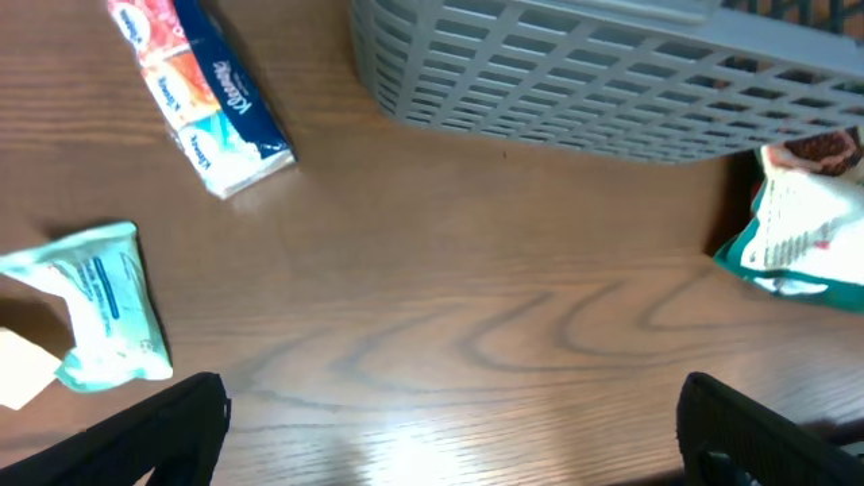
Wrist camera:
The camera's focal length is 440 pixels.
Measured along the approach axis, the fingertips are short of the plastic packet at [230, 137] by 269 millimetres.
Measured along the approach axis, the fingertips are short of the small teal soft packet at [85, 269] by 208 millimetres.
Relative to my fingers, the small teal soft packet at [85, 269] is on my left.
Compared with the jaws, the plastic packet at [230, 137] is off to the left.
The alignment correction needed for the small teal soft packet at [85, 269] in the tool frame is 258 millimetres left and 86 millimetres down.
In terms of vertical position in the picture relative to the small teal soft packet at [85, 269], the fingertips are further down.
